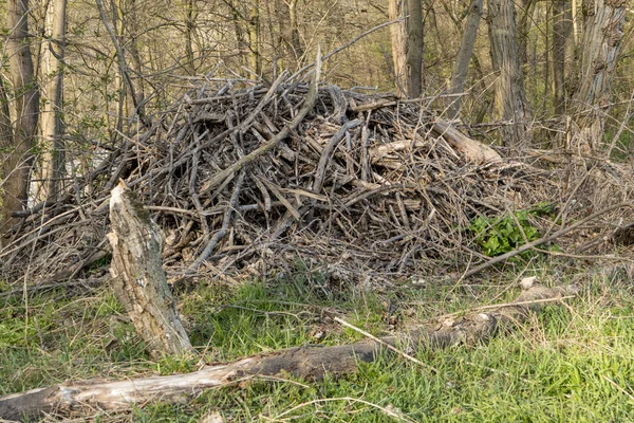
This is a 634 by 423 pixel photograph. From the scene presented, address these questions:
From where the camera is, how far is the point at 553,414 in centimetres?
603

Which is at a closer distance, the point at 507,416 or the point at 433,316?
the point at 507,416

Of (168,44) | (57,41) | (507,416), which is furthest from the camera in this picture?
(168,44)

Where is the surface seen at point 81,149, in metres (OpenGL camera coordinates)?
(-2.68, 0.70, -13.97)

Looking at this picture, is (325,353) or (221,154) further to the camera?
(221,154)

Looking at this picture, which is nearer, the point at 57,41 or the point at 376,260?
the point at 376,260

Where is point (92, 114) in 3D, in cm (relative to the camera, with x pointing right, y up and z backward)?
(-290, 125, -1584)

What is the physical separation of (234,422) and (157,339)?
1446 mm

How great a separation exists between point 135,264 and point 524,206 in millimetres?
6395

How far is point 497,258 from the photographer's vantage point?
1041cm

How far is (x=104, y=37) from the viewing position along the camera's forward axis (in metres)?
18.4

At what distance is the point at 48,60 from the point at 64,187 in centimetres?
615

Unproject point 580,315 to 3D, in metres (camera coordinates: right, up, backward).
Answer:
(1.68, -0.66, -7.80)

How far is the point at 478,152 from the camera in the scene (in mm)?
13625

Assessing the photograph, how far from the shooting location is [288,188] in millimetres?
11883

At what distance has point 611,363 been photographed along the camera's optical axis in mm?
6680

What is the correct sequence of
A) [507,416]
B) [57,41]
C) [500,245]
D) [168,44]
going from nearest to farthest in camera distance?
[507,416] → [500,245] → [57,41] → [168,44]

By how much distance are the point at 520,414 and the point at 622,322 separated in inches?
67.8

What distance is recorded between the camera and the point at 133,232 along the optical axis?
279 inches

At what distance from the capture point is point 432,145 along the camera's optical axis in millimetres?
13187

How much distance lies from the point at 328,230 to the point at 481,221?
4.71 ft

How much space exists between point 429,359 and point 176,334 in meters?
1.53

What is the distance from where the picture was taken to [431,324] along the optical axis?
7.98m
